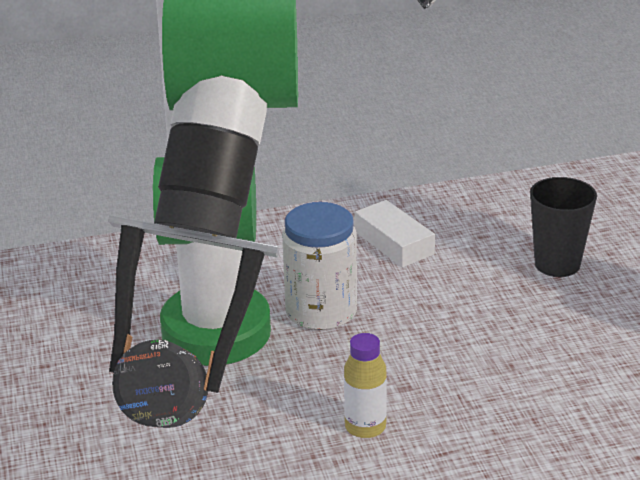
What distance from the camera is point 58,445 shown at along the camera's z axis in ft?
4.669

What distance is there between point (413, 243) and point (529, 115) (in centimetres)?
189.1

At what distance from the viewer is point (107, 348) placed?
5.117 ft

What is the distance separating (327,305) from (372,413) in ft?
0.612

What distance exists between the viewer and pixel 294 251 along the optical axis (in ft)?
5.010

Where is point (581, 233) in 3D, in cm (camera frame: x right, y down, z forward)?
(30.5, -0.8, 162.3)

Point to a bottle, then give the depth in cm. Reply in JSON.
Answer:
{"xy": [365, 387], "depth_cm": 138.6}

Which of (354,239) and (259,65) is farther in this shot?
(354,239)

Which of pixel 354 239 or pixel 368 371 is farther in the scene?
pixel 354 239

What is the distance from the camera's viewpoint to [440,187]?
184.0 cm

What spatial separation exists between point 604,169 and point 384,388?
0.617 metres

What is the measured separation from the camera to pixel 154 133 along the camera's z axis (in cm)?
345.6

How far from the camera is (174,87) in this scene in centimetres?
107.8

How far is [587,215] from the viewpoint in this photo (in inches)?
63.38

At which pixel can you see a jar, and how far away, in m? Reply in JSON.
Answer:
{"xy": [320, 265], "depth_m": 1.525}

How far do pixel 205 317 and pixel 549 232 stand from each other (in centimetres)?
41.6

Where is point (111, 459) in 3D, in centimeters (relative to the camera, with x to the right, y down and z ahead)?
(-21.1, 22.2, 140.3)

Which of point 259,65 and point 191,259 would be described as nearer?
point 259,65

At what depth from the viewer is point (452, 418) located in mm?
1445
